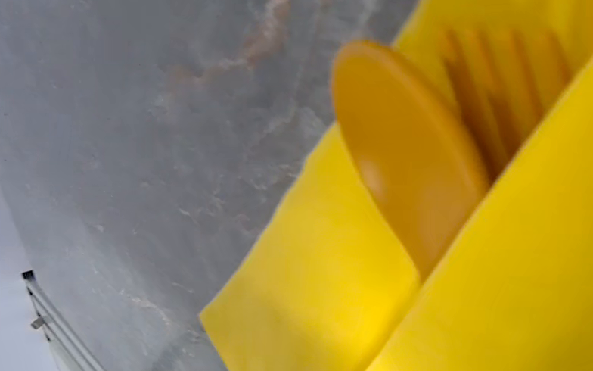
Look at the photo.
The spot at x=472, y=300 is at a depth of three inches.
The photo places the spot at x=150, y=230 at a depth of ten inches.
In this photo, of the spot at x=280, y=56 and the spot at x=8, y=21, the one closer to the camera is the spot at x=280, y=56.
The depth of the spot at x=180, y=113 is seven inches.
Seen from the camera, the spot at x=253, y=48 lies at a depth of five inches.
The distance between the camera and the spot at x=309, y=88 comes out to five inches.
